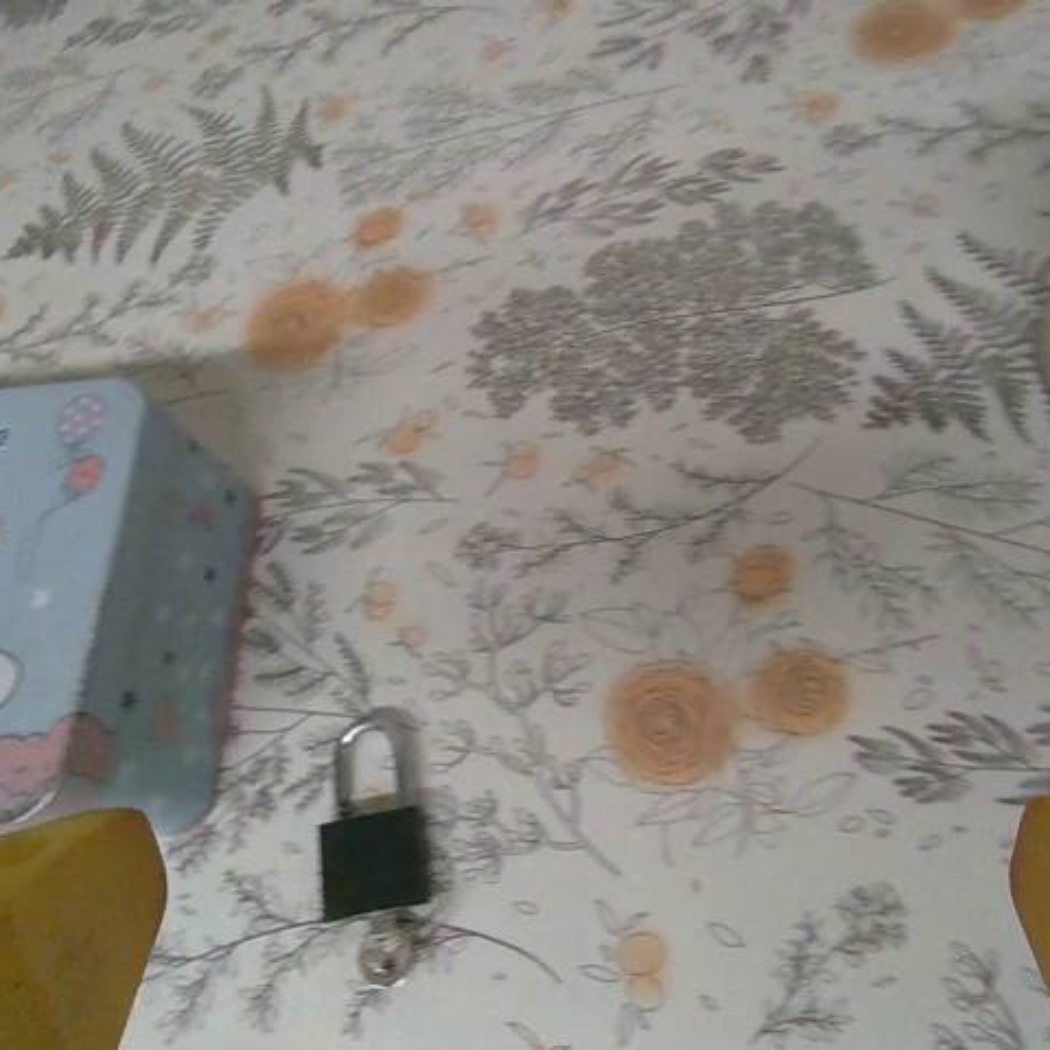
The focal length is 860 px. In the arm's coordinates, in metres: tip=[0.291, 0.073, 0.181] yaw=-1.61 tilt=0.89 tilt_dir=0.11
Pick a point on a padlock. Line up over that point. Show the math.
Padlock: at (377, 843)
Going straight down, the gripper lands at: (689, 896)
Error right in the picture: about -0.092 m
Error up in the picture: about 0.016 m
Picture right, in the arm's axes = (cos(yaw), sin(yaw)) = (cos(-1.61), sin(-1.61)) = (-0.039, -0.999)
Picture up, in the arm's axes = (-sin(yaw), cos(yaw)) = (0.999, -0.039)
Move = error right * picture right + error up * picture up = -0.092 * (-0.039, -0.999) + 0.016 * (0.999, -0.039) = (0.020, 0.091) m
Goal = tip + move = (0.291, 0.073) + (0.020, 0.091) = (0.311, 0.164) m
Distance to move = sqrt(0.020^2 + 0.091^2) = 0.093 m
Lined up already (within 0.02 m)? 0.093 >= 0.02, so no
